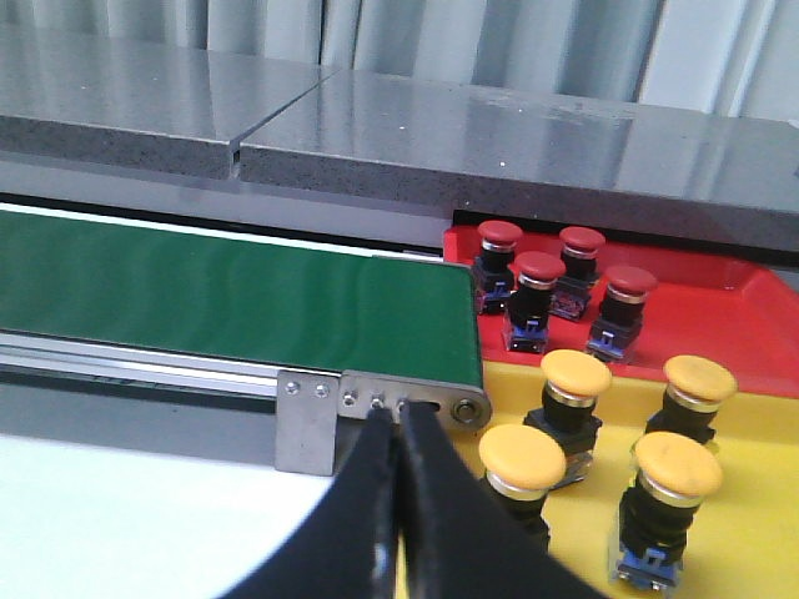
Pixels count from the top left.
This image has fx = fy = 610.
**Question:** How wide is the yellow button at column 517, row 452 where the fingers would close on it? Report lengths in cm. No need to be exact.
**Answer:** 4

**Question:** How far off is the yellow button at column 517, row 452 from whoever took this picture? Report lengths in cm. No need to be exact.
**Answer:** 27

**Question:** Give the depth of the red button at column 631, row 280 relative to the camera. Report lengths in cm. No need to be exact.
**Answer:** 44

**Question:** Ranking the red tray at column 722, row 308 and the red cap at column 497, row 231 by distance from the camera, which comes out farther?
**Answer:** red tray

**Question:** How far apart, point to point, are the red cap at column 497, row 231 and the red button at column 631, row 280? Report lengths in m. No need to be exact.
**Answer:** 0.11

